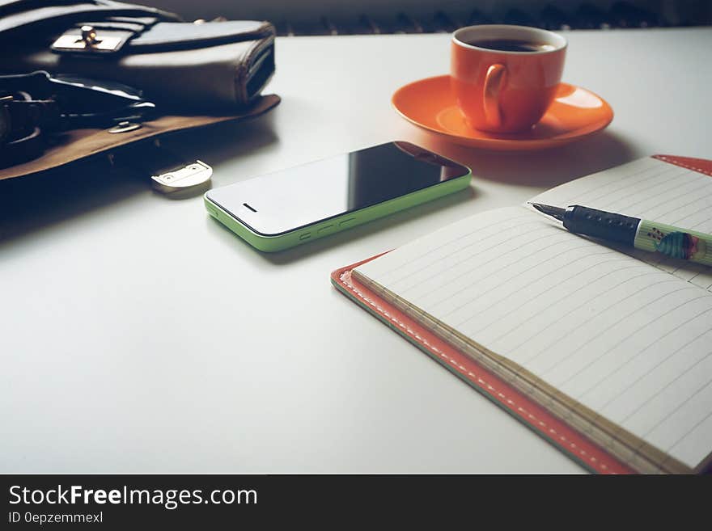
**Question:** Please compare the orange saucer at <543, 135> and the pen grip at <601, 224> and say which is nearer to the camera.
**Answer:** the pen grip

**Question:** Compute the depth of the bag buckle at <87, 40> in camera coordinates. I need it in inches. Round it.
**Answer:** 22 in

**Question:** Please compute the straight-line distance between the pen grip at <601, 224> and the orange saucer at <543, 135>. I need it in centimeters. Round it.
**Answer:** 13 cm

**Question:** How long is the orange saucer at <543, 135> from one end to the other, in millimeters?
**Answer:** 127 mm

